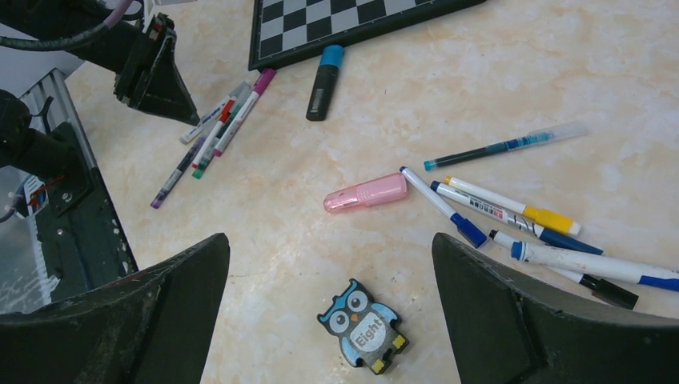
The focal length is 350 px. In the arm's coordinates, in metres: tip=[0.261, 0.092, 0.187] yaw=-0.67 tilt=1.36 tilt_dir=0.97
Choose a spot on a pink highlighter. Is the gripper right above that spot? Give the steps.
Pink highlighter: pixel (385, 190)
Going straight down, the gripper lands at: (398, 307)
Offset right in the picture ~ -0.002 m
Offset up in the picture ~ 0.107 m
Picture right, in the arm's axes = (cos(yaw), sin(yaw)) = (cos(-0.67), sin(-0.67)) = (0.784, -0.621)
Picture up, in the arm's axes = (-sin(yaw), cos(yaw)) = (0.621, 0.784)
Move = offset right * picture right + offset up * picture up = -0.002 * (0.784, -0.621) + 0.107 * (0.621, 0.784) = (0.065, 0.085) m
Goal = tip + move = (0.261, 0.092) + (0.065, 0.085) = (0.326, 0.177) m
Length of the move = sqrt(0.065**2 + 0.085**2) = 0.107 m
Lined up (within 0.02 m)? 0.107 >= 0.02, so no
